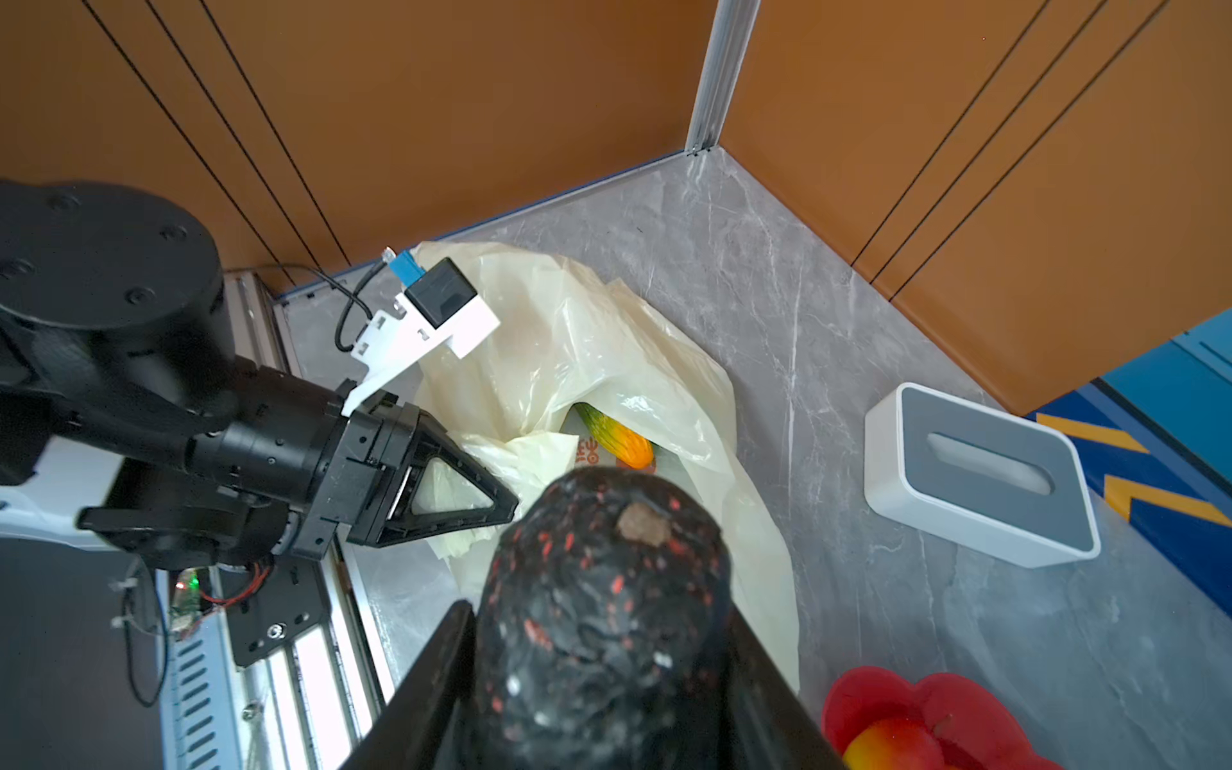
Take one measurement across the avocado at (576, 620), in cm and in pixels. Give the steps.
Physical span ≈ 4.0 cm
Edges: (477, 613), (729, 633)
Apparent span = √((729 − 477)² + (633 − 613)²) = 253 px
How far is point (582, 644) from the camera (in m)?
0.060
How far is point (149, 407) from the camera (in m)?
0.165
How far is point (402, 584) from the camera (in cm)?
38.9
